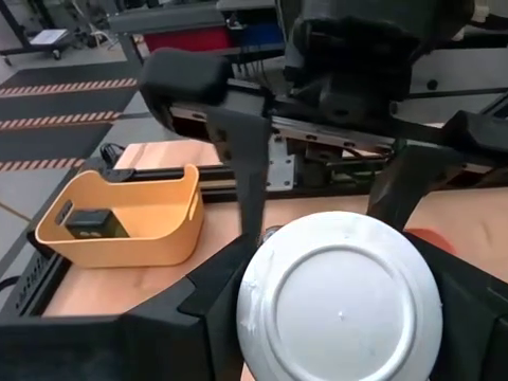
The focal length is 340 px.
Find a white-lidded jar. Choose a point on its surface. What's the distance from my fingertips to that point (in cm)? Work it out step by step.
Where the fingertips would meet: at (325, 253), depth ≈ 11.0 cm
White-lidded jar: at (339, 308), depth ≈ 7.4 cm
Forward = object depth − fingertip depth = 7.4 − 11.0 = -3.6 cm
Right of the fingertips ≈ 0.0 cm
Down from the fingertips ≈ 0.6 cm
Straight-line distance = √(forward² + right² + down²) = √((-3.6)² + 0.0² + 0.6²) = 3.6 cm
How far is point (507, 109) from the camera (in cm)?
44.0
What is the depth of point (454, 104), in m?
2.116
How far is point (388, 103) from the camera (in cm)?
17.0
